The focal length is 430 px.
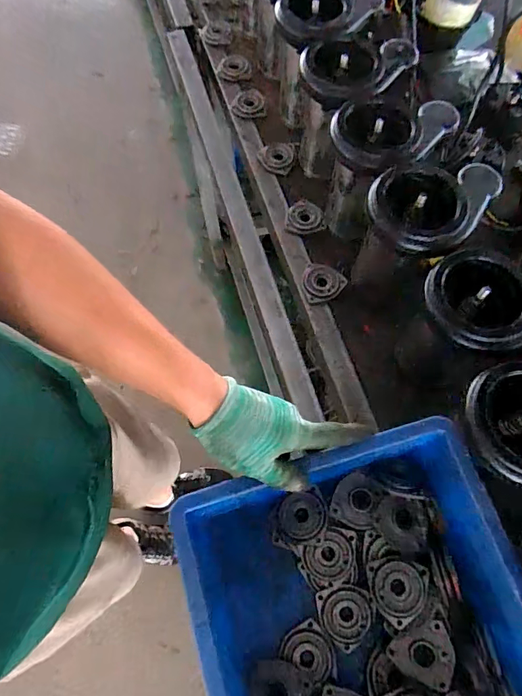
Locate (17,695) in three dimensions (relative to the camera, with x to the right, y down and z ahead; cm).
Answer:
(-63.4, 90.8, 114.9)

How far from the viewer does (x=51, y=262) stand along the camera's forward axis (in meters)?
0.348

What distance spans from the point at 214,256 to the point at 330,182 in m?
0.881

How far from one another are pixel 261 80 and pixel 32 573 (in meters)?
0.871

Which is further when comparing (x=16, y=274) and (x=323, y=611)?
(x=323, y=611)

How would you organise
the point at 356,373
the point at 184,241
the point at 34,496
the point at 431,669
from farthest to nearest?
1. the point at 184,241
2. the point at 356,373
3. the point at 431,669
4. the point at 34,496

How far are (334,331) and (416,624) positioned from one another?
1.213 ft

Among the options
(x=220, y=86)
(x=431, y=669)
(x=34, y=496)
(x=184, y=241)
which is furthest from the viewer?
(x=184, y=241)

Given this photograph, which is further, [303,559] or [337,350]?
[337,350]

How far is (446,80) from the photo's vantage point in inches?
32.30

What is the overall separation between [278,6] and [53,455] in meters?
0.715

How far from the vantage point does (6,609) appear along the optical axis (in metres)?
0.292

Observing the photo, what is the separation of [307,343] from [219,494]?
0.290m

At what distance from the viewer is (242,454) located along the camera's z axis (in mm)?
378

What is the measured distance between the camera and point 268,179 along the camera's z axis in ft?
2.559

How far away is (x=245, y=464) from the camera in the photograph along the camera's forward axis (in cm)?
38.3

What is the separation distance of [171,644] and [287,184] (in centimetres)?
114.0

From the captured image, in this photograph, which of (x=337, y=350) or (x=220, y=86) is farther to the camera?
(x=220, y=86)

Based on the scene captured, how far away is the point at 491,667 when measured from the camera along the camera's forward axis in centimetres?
42.7

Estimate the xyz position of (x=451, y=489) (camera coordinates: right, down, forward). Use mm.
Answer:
(206, 153, 465)

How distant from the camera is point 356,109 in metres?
0.608

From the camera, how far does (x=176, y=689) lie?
113.5 centimetres

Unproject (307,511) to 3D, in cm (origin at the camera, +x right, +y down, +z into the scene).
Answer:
(5.6, 19.2, 51.0)
